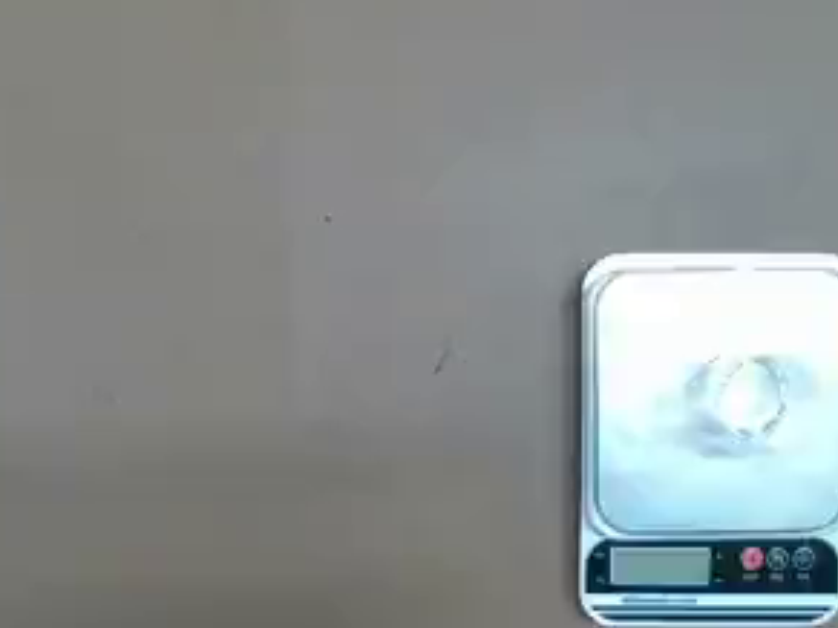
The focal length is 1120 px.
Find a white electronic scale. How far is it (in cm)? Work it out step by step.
Position in the image: (724, 482)
Endpoints: (717, 254), (717, 626)
Apparent span = 626 - 254 = 372 px
Physical span ≈ 20.3 cm
Distance = focal length × physical span / apparent span = 1120 × 20.3 / 372 = 61.1 cm
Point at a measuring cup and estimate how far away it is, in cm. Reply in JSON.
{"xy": [741, 396], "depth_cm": 58.7}
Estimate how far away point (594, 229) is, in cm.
61.1
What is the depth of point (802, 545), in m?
0.60
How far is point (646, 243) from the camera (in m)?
0.61
